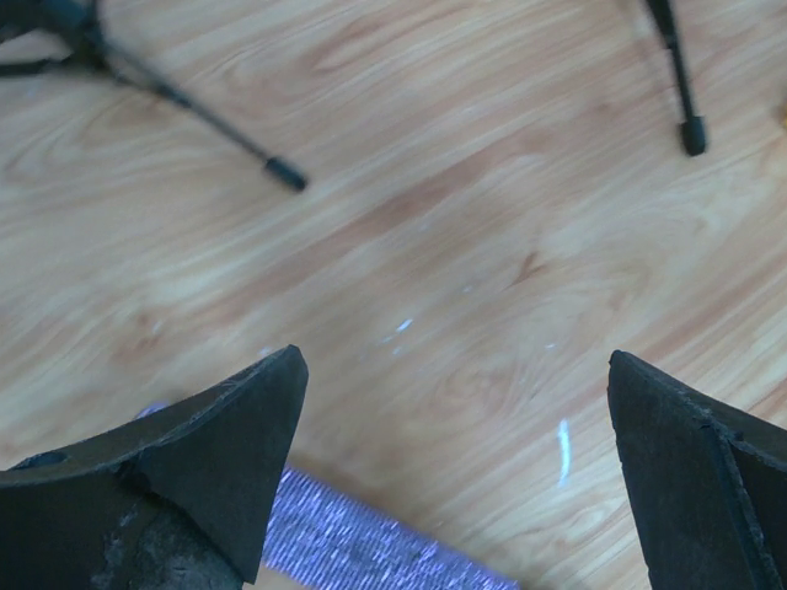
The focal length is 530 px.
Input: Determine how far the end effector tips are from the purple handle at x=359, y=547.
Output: about 0.12 meters
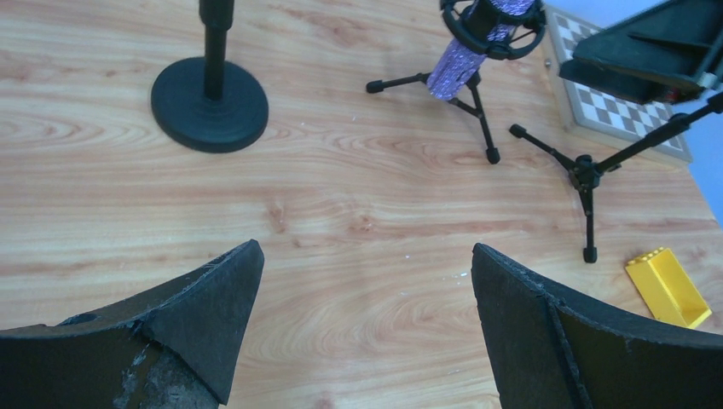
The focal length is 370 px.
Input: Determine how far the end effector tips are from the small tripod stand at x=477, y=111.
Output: about 0.38 meters
